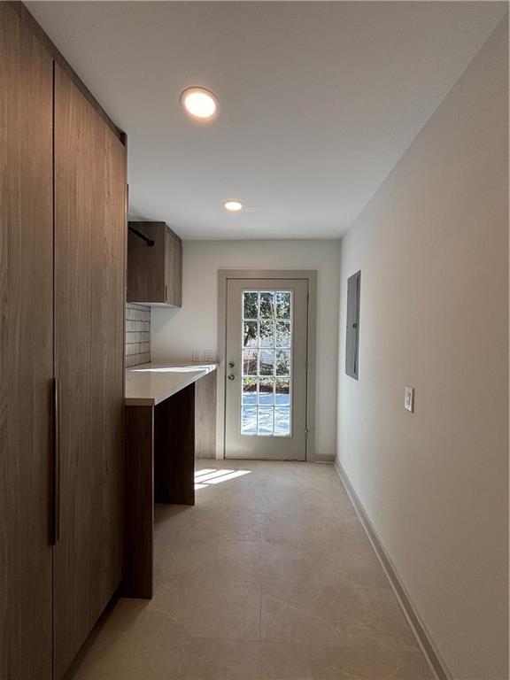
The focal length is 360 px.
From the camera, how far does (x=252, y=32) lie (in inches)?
44.2

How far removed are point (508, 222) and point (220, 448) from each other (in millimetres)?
3274

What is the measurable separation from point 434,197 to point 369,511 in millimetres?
1912

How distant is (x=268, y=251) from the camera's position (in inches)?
145

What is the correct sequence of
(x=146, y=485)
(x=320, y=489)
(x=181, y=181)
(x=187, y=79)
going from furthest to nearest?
(x=320, y=489), (x=181, y=181), (x=146, y=485), (x=187, y=79)

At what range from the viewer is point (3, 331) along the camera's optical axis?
0.95m

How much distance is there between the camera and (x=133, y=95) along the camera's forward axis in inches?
56.7

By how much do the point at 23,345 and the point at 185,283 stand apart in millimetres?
2791

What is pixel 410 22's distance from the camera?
3.54ft

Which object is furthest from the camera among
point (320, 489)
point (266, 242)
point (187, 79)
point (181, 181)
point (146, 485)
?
point (266, 242)

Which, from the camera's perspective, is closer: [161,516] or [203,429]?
[161,516]

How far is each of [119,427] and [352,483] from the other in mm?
1983

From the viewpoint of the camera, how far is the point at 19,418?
40.1 inches

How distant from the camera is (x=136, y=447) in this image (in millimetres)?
1759

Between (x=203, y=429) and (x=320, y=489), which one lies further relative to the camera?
(x=203, y=429)

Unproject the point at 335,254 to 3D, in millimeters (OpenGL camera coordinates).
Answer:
(808, 862, -3650)

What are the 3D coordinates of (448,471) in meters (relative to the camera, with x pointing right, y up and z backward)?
(0.72, -0.49, -1.34)

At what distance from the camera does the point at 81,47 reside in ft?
3.96

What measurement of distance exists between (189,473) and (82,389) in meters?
1.62

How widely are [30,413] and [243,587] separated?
145cm

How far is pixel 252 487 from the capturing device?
3.07 m

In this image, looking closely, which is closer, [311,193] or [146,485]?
[146,485]

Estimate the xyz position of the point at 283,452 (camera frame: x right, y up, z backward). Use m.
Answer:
(0.30, -1.16, -3.73)
